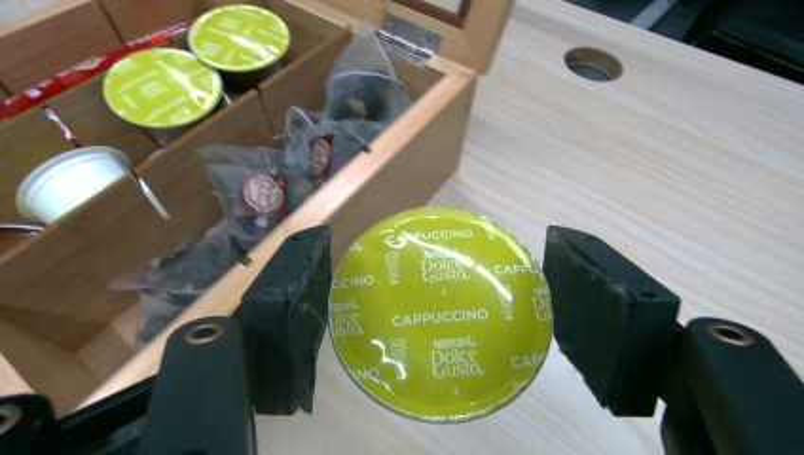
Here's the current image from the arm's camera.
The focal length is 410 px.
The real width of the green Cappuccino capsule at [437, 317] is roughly 4.7 cm.
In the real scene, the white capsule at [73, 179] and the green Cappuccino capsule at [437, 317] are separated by 19.7 cm, point to point.
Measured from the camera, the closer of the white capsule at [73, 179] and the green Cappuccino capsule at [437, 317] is the green Cappuccino capsule.
